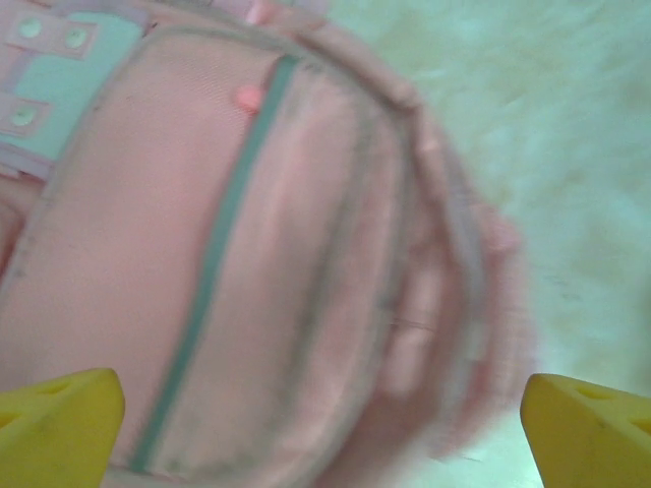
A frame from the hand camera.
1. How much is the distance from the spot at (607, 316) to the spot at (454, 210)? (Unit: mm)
136
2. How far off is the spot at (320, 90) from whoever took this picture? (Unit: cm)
22.4
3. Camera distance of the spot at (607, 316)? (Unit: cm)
24.9
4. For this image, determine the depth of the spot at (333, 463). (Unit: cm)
19.2
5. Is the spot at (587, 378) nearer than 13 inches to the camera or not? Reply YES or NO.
YES
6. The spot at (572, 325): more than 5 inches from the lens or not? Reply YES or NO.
YES
